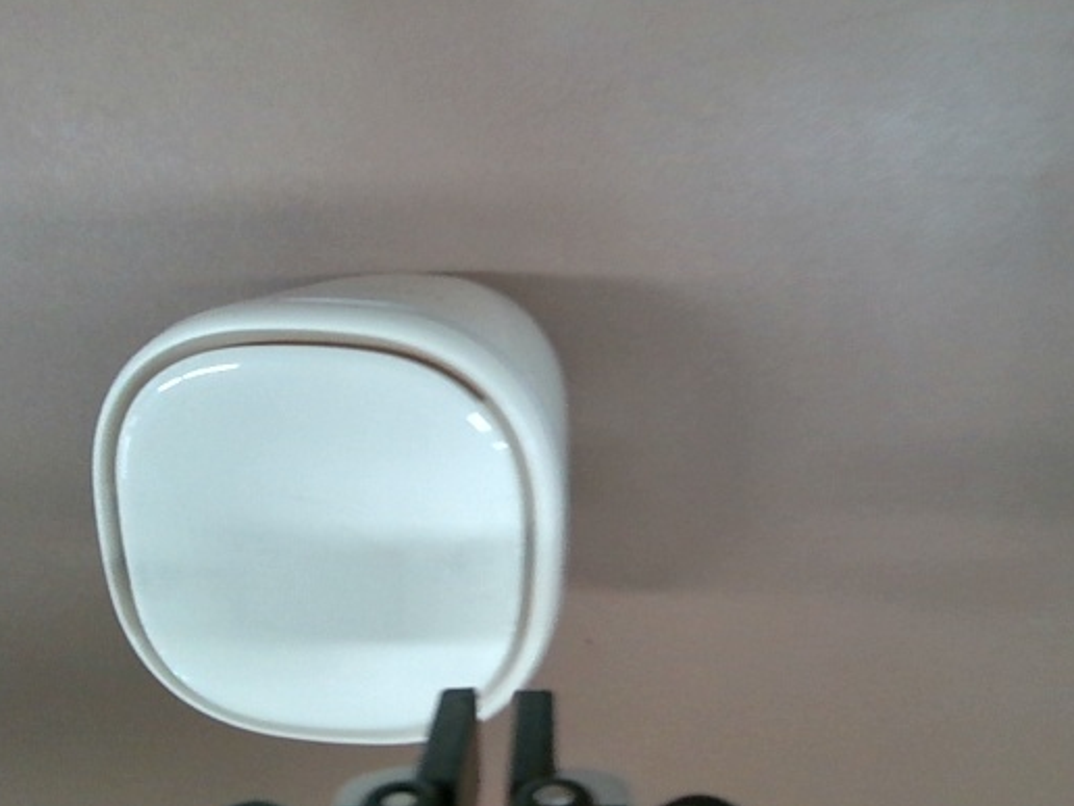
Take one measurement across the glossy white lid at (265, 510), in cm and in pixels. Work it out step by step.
Actual size ≈ 13.2 cm
Edges: (98, 510), (563, 510)
Size in pixels = 563 - 98 = 465 px
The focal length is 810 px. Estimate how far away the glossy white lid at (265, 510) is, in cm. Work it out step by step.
Distance = focal length × actual size / size in pixels = 810 × 13.2 / 465 = 23.0 cm
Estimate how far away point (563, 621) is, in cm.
38.4
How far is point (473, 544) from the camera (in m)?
0.221
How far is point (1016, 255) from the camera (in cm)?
32.0
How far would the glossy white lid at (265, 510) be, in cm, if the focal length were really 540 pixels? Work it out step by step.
Distance = focal length × actual size / size in pixels = 540 × 13.2 / 465 = 15.3 cm
